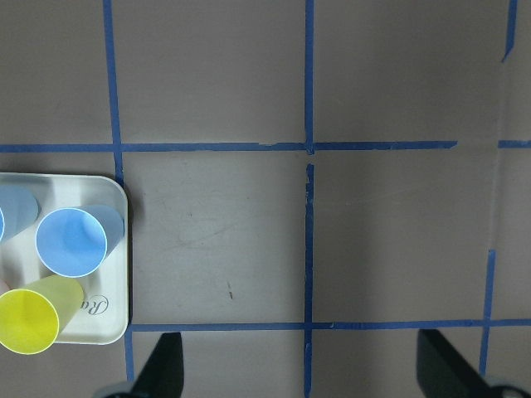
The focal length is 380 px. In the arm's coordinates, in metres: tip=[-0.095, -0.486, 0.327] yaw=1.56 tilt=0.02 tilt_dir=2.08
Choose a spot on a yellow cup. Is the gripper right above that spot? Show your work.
Yellow cup: pixel (37, 310)
Spot straight below the gripper: (275, 218)
Gap right in the picture: about -0.294 m
Gap up in the picture: about -0.102 m
Picture right, in the arm's axes = (cos(yaw), sin(yaw)) = (cos(1.56), sin(1.56)) = (0.011, 1.000)
Picture up, in the arm's axes = (-sin(yaw), cos(yaw)) = (-1.000, 0.011)
Move = gap right * picture right + gap up * picture up = -0.294 * (0.011, 1.000) + (-0.102) * (-1.000, 0.011) = (0.099, -0.295) m
Goal = tip + move = (-0.095, -0.486) + (0.099, -0.295) = (0.004, -0.781) m
Length of the move = sqrt(0.099^2 + (-0.295)^2) = 0.311 m
Lined up (within 0.02 m)? 0.311 >= 0.02, so no
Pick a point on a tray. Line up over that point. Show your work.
Tray: pixel (100, 322)
Spot straight below the gripper: (275, 218)
Gap right in the picture: about -0.234 m
Gap up in the picture: about -0.134 m
Picture right, in the arm's axes = (cos(yaw), sin(yaw)) = (cos(1.56), sin(1.56)) = (0.011, 1.000)
Picture up, in the arm's axes = (-sin(yaw), cos(yaw)) = (-1.000, 0.011)
Move = gap right * picture right + gap up * picture up = -0.234 * (0.011, 1.000) + (-0.134) * (-1.000, 0.011) = (0.131, -0.235) m
Goal = tip + move = (-0.095, -0.486) + (0.131, -0.235) = (0.036, -0.721) m
Length of the move = sqrt(0.131^2 + (-0.235)^2) = 0.269 m
Lined up before moving (within 0.02 m)? 0.269 >= 0.02, so no
